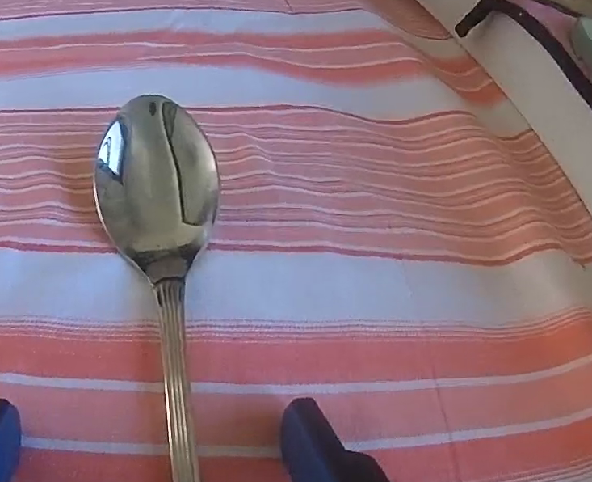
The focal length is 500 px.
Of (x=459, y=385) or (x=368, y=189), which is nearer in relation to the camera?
(x=459, y=385)

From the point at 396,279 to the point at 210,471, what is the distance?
0.086 metres

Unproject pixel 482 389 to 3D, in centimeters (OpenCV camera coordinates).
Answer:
(6.0, 4.3, 14.1)

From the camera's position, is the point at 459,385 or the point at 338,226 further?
the point at 338,226

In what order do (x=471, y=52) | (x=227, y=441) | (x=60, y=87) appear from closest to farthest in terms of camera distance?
1. (x=227, y=441)
2. (x=60, y=87)
3. (x=471, y=52)

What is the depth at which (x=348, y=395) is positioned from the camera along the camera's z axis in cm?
13.1

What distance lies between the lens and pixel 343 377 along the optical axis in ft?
0.442

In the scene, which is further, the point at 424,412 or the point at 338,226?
the point at 338,226

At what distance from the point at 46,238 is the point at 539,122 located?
234 mm

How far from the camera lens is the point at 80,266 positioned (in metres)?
0.140

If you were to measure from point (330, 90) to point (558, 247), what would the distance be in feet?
0.416

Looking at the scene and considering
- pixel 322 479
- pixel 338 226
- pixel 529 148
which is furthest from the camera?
pixel 529 148

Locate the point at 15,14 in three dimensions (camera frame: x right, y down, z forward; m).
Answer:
(-0.164, -0.148, 0.251)

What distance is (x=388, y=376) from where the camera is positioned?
0.453ft

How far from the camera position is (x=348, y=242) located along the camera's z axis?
0.169 m

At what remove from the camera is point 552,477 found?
0.124 meters

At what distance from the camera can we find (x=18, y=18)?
0.817 ft

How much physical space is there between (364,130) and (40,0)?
8.91 inches

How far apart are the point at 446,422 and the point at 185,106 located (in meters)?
0.159

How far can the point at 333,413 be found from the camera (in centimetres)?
12.7

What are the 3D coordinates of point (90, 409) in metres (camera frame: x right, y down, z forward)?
(-0.050, 0.043, 0.111)

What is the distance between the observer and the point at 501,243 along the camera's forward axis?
7.27 inches

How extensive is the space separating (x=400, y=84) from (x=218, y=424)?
0.633 ft
